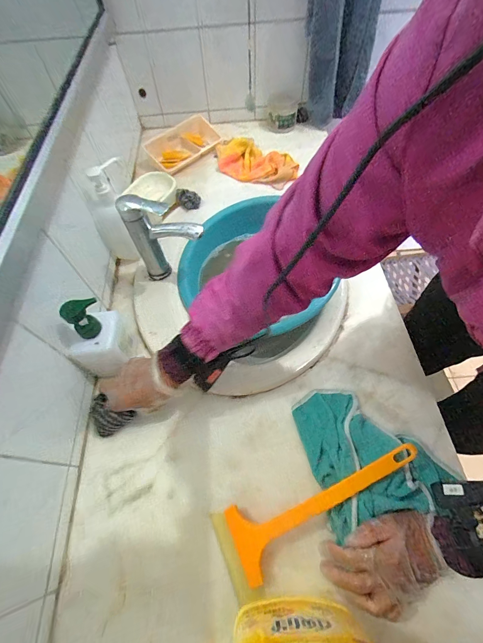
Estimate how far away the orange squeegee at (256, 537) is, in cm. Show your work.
Opposite edges: (213, 527), (416, 454)
Real size ~ 29.2 cm
Apparent size = sqrt((416 - 213)**2 + (527 - 454)**2) = 216 px
Focal length ~ 300 px
Depth = focal length * real size / apparent size = 300 * 29.2 / 216 = 40.6 cm
